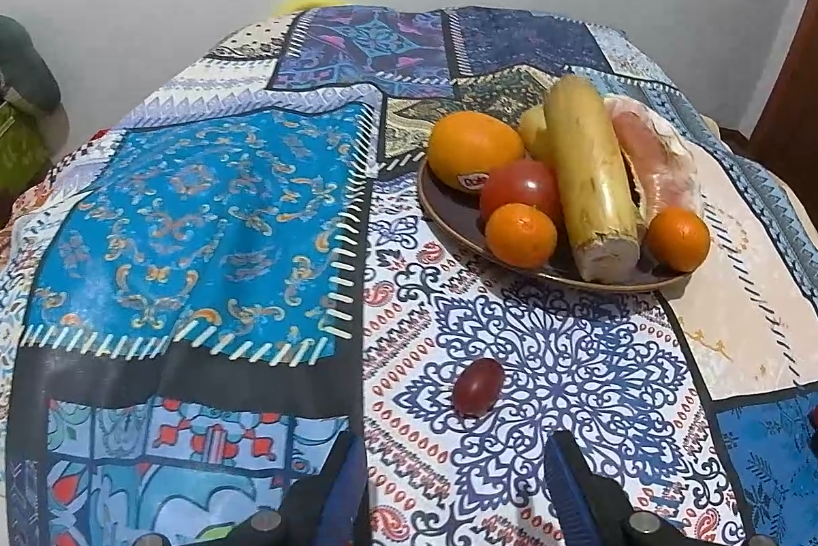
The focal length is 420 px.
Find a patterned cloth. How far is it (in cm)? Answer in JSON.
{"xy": [227, 286], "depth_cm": 19.2}
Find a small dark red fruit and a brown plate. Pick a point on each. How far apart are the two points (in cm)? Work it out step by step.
Small dark red fruit: at (477, 388), depth ≈ 17.5 cm
Brown plate: at (450, 209), depth ≈ 24.0 cm
Difference across the image ≈ 9.7 cm
Depth difference = 24.0 - 17.5 = 6.5 cm
Distance = √(difference across the image² + depth difference²) = √(9.7² + 6.5²) = 11.7 cm
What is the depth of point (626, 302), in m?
0.222
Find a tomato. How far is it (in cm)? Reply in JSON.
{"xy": [526, 182], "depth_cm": 20.7}
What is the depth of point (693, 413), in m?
0.184
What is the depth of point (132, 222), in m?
0.191
